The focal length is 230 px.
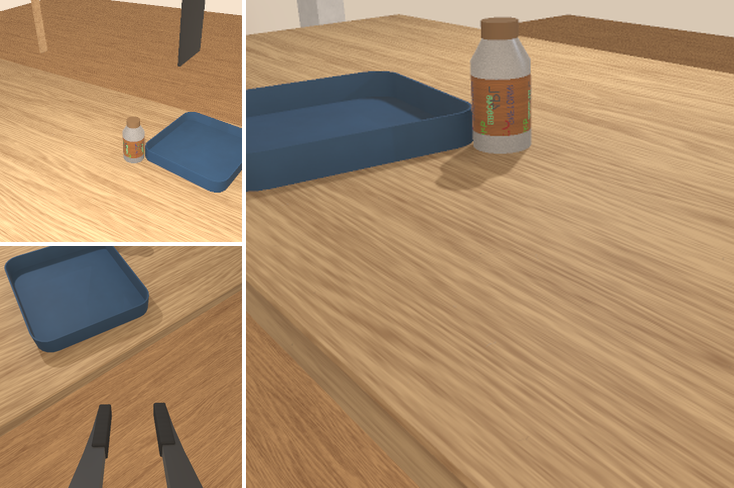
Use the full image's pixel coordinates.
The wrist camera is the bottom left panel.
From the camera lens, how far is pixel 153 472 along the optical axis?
3.385 ft

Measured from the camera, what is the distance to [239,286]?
442mm

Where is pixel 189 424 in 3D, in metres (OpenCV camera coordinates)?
(0.329, 0.275, 1.120)

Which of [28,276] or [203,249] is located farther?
[203,249]

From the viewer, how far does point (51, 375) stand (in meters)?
0.35

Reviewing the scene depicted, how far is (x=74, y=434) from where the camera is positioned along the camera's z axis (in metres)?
1.12

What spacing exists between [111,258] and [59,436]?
2.912 ft

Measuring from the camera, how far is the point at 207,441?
3.545 ft

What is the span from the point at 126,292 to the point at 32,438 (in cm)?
93.8

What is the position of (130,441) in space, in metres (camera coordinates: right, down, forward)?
(0.045, 0.344, 1.096)

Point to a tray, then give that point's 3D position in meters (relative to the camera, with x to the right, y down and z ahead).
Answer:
(75,291), at (-0.085, -0.140, 0.431)

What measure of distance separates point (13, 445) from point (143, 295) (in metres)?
1.00

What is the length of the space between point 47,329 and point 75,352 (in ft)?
0.21

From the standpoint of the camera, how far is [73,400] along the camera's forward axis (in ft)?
3.93

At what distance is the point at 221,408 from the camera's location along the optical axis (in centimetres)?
115.0

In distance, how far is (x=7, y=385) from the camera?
350mm
